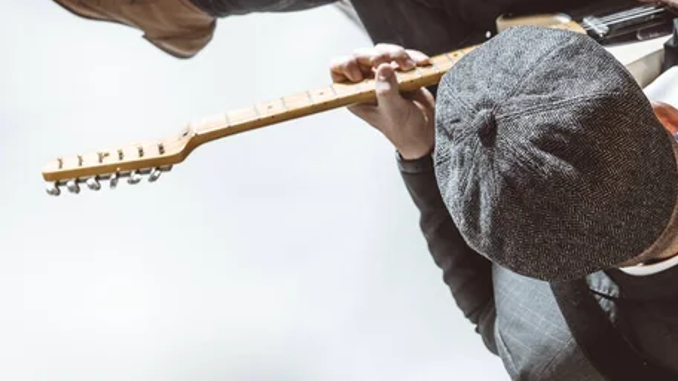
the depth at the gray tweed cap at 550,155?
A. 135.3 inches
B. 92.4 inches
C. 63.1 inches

C

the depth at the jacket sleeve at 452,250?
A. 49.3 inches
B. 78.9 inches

B

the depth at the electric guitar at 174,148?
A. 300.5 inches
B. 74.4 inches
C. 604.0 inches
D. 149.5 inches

B

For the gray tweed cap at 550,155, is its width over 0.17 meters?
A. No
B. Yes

B

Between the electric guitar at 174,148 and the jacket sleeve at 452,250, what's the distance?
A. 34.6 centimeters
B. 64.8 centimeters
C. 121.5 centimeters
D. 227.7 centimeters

A

